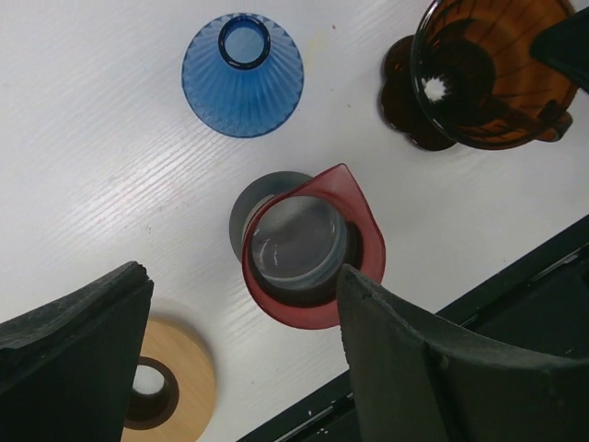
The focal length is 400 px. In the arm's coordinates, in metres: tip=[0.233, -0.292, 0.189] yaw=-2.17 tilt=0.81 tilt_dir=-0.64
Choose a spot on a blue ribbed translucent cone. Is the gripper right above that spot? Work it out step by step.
Blue ribbed translucent cone: pixel (244, 100)
Where the gripper would land: (241, 246)
Gap right in the image ≈ 0.001 m
Gap up in the image ≈ 0.095 m
Image right, in the arm's axes = (cos(yaw), sin(yaw)) = (cos(-2.17), sin(-2.17)) = (-0.564, -0.826)
Image up, in the arm's axes = (-sin(yaw), cos(yaw)) = (0.826, -0.564)
Move = gap right * image right + gap up * image up = 0.001 * (-0.564, -0.826) + 0.095 * (0.826, -0.564) = (0.078, -0.054) m
Target = tip + move = (0.233, -0.292) + (0.078, -0.054) = (0.311, -0.346) m
Length of the move = sqrt(0.078^2 + (-0.054)^2) = 0.095 m
Lined up (within 0.02 m)? 0.095 >= 0.02, so no
